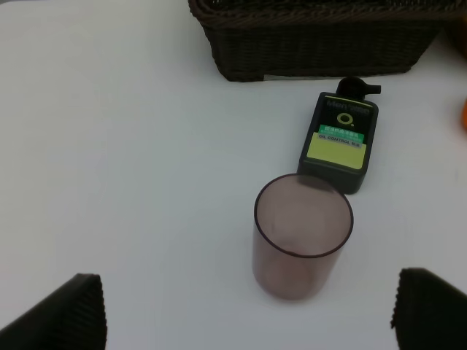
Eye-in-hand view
The real width of the cup at (x=303, y=216) is roughly 6.3 centimetres.
The dark basket at (x=260, y=38) and the cup at (x=303, y=216) sit about 21.6 centimetres from each other.
Comparing how far the dark basket at (x=260, y=38) and the cup at (x=303, y=216) are from the camera, the farther is the dark basket.
